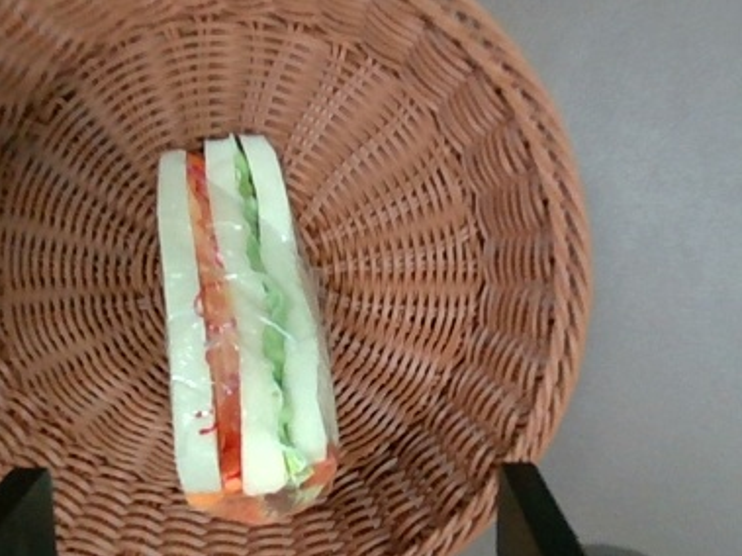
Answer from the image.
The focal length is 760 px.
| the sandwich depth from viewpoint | 9.9 in |
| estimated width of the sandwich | 2.0 in |
